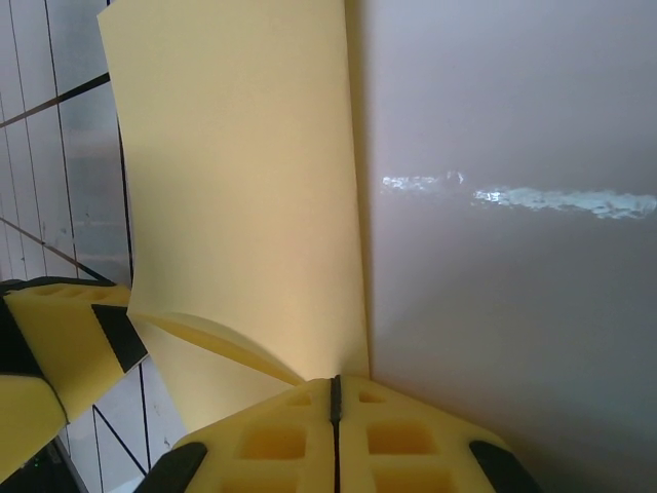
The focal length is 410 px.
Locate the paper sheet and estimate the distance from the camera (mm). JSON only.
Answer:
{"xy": [237, 175], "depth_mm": 113}

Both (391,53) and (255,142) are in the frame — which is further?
(255,142)

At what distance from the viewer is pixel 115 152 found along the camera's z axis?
0.599 feet

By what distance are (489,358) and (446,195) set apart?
0.096 feet

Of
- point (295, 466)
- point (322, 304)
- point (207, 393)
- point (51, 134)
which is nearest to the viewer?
point (295, 466)

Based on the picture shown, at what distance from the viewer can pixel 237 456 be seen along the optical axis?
6.1 centimetres

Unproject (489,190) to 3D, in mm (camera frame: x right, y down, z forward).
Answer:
(26, -10, 66)

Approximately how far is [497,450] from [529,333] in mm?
19

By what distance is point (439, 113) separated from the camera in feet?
0.231

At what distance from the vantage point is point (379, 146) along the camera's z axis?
0.080 metres

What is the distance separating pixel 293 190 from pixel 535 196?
0.177 ft

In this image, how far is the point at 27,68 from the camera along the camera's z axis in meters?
0.283

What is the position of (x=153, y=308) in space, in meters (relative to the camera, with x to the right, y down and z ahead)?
(-0.068, 0.023, 0.158)

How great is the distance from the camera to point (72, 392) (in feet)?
0.525

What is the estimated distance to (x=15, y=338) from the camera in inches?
6.20

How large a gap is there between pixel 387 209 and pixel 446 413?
4.0cm

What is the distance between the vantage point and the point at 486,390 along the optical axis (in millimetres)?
71

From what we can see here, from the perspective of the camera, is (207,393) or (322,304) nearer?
(322,304)
